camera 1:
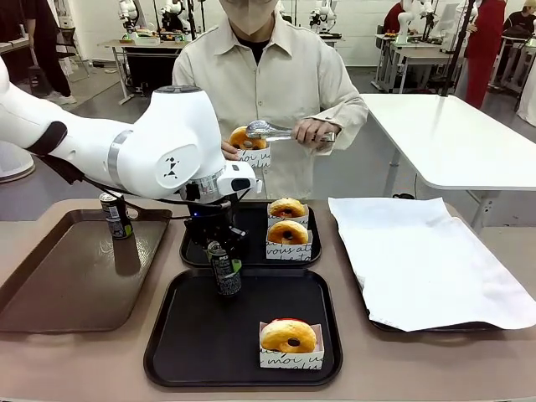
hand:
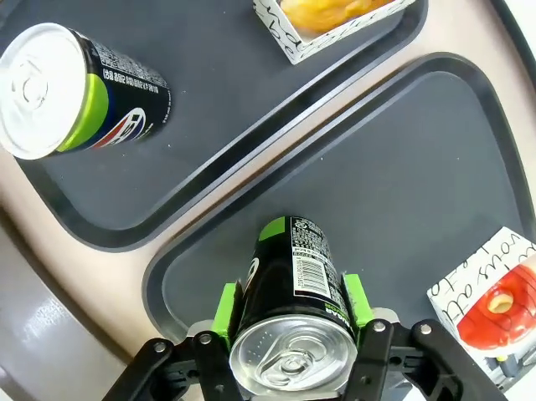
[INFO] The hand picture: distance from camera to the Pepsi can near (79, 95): 81 millimeters
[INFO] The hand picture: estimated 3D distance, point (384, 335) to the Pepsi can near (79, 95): 131 millimeters
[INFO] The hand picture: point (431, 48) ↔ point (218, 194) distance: 197 millimeters
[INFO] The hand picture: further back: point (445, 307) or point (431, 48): point (445, 307)
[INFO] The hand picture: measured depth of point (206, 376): 82 millimeters
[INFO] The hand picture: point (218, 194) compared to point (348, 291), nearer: point (348, 291)
